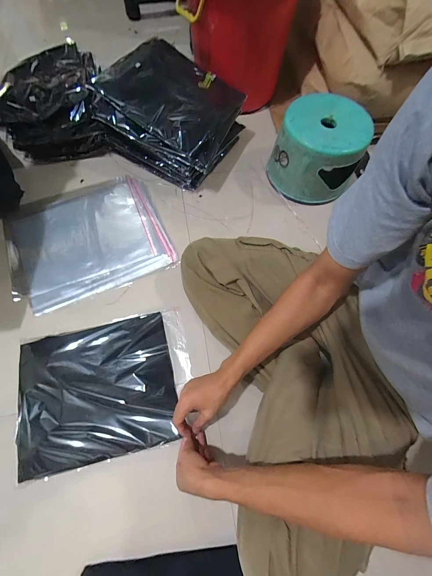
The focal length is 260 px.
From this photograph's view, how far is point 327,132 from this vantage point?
66.9cm

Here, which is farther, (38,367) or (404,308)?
(38,367)

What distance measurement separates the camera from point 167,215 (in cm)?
74.8

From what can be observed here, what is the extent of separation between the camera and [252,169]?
0.841m

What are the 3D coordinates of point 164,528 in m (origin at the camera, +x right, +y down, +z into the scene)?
(-0.096, 0.445, 0.478)

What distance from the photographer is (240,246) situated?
1.829ft

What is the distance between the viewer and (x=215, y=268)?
0.536m

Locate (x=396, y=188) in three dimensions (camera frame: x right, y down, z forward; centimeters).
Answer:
(18.8, -10.4, 26.9)

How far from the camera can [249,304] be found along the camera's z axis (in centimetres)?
54.3

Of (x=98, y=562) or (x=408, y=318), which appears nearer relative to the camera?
(x=408, y=318)

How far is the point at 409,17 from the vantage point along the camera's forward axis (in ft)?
2.096

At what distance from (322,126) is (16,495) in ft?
3.463

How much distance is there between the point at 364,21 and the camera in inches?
28.13

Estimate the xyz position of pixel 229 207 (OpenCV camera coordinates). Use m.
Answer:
(0.039, -0.234, 0.755)

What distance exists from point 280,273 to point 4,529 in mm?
685

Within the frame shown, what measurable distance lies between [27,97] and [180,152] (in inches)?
16.98

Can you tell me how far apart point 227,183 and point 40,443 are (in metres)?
0.788

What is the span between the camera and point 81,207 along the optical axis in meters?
0.738

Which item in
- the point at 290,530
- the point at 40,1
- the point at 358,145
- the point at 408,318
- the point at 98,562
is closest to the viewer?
the point at 290,530

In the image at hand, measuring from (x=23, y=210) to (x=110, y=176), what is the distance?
0.853 ft

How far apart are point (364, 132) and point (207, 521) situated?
93.5 centimetres

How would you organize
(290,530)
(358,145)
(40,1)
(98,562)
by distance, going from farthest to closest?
(40,1) > (358,145) > (98,562) > (290,530)

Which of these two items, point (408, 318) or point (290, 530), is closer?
point (290, 530)
